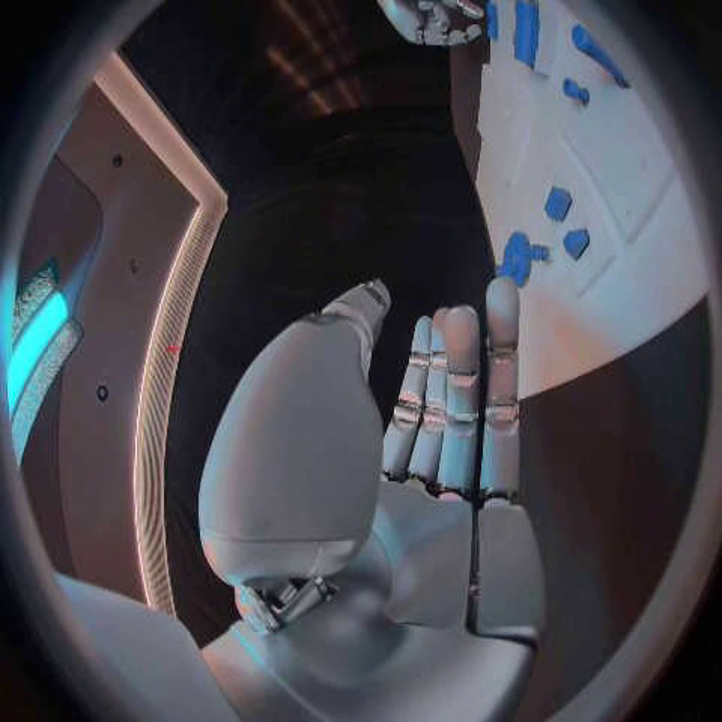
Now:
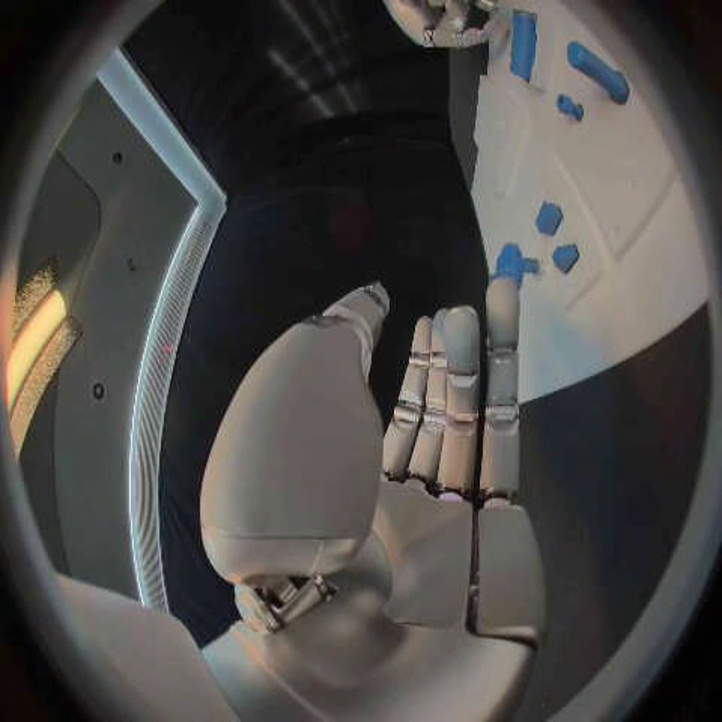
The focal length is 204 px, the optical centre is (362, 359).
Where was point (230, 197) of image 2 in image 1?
[232, 197]
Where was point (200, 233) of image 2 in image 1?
[202, 234]
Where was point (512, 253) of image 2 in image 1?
[519, 241]
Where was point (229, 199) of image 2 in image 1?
[230, 199]
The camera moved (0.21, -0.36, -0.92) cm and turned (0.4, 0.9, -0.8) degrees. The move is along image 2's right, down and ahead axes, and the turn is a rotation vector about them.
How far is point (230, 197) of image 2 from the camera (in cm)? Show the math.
Same point in image 1: (232, 197)
Lens distortion: too large to triangulate
Depth by eye: about 141.9 cm
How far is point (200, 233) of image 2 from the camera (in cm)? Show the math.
Same point in image 1: (202, 234)
Lens distortion: too large to triangulate
Depth by eye: about 122.5 cm
